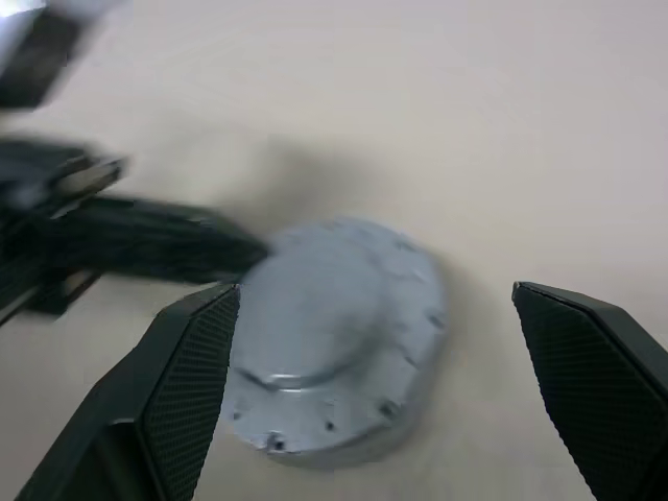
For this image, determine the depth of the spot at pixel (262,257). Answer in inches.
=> Close to 6.1 inches.
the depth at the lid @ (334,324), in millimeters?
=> I'd say 133 millimeters.
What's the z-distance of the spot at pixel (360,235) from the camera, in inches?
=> Around 6.3 inches.
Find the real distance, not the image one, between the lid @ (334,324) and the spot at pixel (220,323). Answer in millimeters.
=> Somewhere around 53 millimeters.
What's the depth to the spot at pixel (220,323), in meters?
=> 0.087 meters from the camera.
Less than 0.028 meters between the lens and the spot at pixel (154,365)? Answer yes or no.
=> no
